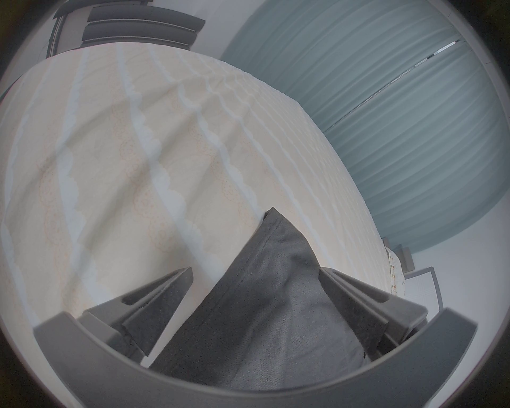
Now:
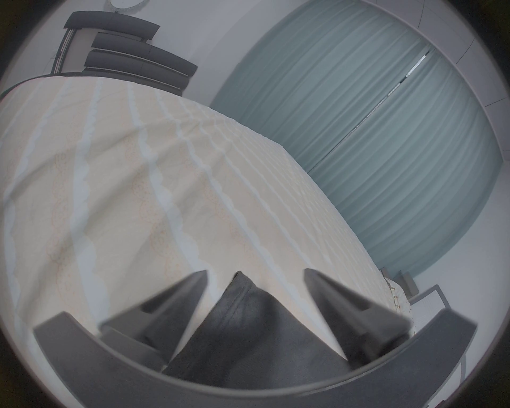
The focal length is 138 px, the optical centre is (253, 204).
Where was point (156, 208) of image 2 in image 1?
[209, 146]
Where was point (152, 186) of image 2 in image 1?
[202, 130]
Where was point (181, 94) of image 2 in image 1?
[190, 49]
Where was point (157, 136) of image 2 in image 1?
[192, 90]
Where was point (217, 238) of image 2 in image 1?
[254, 172]
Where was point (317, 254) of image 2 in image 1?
[327, 201]
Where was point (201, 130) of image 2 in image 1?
[226, 85]
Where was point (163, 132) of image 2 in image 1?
[196, 87]
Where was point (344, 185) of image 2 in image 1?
[358, 148]
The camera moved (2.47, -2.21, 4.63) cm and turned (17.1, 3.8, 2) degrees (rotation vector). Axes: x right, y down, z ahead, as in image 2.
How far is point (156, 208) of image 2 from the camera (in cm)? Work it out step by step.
Same point in image 1: (209, 146)
Lens distortion: too large to triangulate
Estimated depth ~ 10.7 cm
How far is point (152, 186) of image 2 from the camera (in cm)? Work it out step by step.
Same point in image 1: (202, 130)
Lens distortion: too large to triangulate
Estimated depth ~ 11.6 cm
